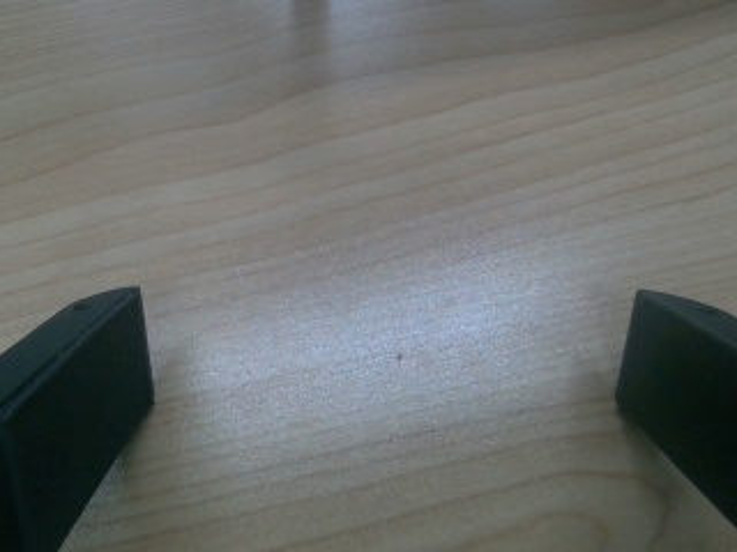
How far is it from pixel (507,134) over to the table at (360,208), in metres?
0.045
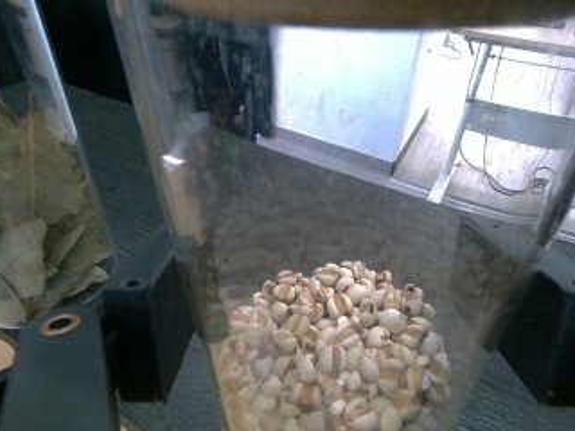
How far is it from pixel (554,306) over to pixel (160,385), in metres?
0.074
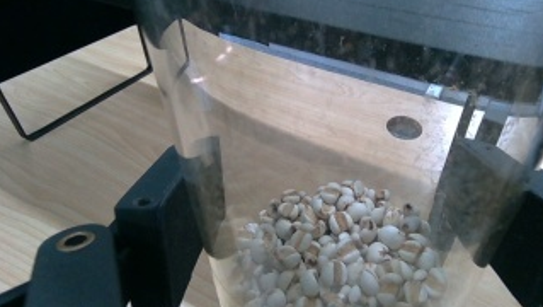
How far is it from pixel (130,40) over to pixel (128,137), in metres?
0.289
